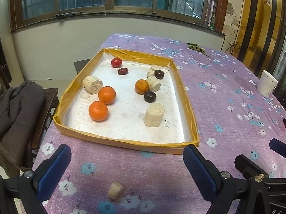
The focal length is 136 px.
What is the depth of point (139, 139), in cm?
21.6
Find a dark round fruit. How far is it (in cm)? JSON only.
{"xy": [150, 96], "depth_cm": 28.0}
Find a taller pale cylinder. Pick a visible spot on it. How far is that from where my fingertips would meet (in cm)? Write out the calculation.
Where the fingertips would meet: pixel (126, 141), depth ≈ 13.1 cm
Taller pale cylinder: pixel (153, 114), depth ≈ 22.0 cm
Forward = object depth - fingertip depth = 22.0 - 13.1 = 8.9 cm
Right of the fingertips ≈ 4.5 cm
Down from the fingertips ≈ -2.0 cm
Total distance = √(forward² + right² + down²) = √(8.9² + 4.5² + (-2.0)²) = 10.2 cm
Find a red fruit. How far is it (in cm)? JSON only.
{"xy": [116, 62], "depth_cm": 37.6}
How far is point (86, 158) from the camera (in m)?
0.188
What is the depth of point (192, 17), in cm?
117.8
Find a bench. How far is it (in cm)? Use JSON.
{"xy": [228, 95], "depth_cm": 34.4}
